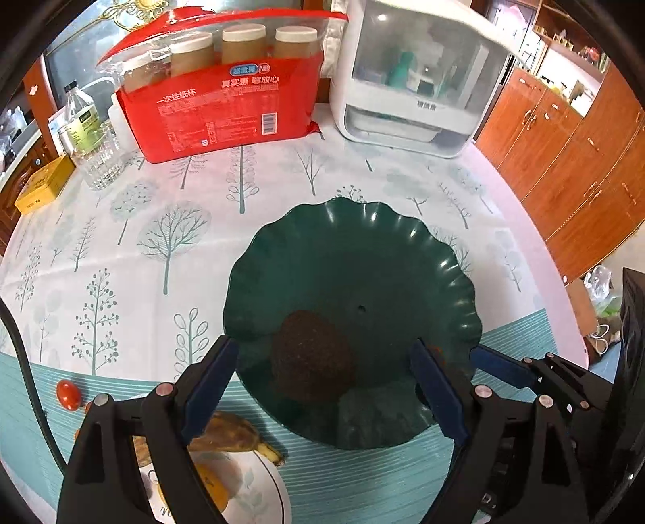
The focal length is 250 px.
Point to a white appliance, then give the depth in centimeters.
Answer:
(419, 81), 26.2 centimeters

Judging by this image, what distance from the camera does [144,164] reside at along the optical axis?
0.31 m

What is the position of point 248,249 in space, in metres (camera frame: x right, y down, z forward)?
(-0.067, -0.022, 0.222)

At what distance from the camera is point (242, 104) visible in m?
0.27

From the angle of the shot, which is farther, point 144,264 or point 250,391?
point 144,264

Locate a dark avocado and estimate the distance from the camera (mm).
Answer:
[313,363], 152 mm

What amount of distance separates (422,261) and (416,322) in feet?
0.22

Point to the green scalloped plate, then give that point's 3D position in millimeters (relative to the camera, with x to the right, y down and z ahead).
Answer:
(363,258), at (43, -15, 250)

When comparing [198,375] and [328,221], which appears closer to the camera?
[198,375]

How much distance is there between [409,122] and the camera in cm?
32.5

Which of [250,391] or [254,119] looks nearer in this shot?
[250,391]

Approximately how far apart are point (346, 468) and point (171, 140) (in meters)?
0.45

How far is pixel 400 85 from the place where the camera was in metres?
0.27

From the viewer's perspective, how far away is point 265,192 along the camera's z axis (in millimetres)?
293

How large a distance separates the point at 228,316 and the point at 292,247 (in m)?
0.09

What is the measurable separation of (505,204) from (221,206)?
18.71 inches

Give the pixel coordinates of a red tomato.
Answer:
(67, 394)

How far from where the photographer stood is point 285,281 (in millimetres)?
226

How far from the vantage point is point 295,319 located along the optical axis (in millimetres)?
174

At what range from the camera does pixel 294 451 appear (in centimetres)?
16.6

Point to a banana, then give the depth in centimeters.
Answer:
(238, 435), 14.7 centimeters

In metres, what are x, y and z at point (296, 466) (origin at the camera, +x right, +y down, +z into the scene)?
(-0.021, 0.161, 0.159)

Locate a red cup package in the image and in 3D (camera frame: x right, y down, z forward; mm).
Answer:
(226, 105), at (-128, -226, 260)
